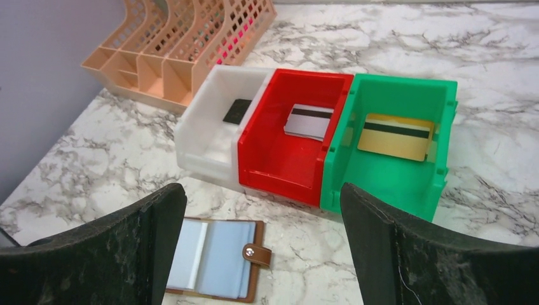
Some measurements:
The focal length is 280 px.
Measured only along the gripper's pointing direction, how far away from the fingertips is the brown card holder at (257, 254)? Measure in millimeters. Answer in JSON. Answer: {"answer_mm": 44}
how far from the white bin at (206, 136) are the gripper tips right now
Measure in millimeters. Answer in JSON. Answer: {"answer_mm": 348}
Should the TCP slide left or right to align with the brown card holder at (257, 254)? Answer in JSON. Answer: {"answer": "left"}
